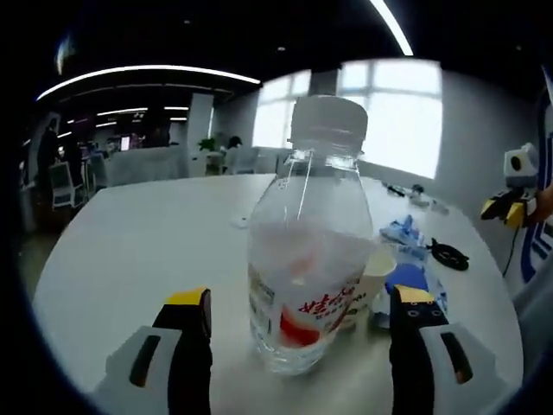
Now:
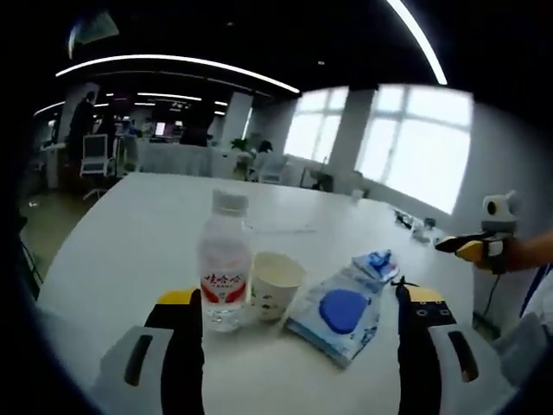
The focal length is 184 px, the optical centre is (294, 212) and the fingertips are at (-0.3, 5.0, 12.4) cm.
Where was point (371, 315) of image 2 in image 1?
[432, 282]
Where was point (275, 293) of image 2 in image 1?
[370, 288]
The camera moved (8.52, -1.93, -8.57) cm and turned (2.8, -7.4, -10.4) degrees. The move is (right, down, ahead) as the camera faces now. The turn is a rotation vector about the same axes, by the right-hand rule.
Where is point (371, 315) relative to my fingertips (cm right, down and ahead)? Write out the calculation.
Same point in image 1: (432, 282)
Lens distortion: too large to triangulate
Depth by eye ≈ 26.5 cm
Right of the camera ≈ 13.4 cm
Down from the camera ≈ 18.0 cm
Offset = (right, down, depth) - fingertips = (13.4, 18.0, 26.5) - (-0.3, 5.0, 12.4) = (13.7, 13.0, 14.1) cm
Is that point where the fingertips would close? no
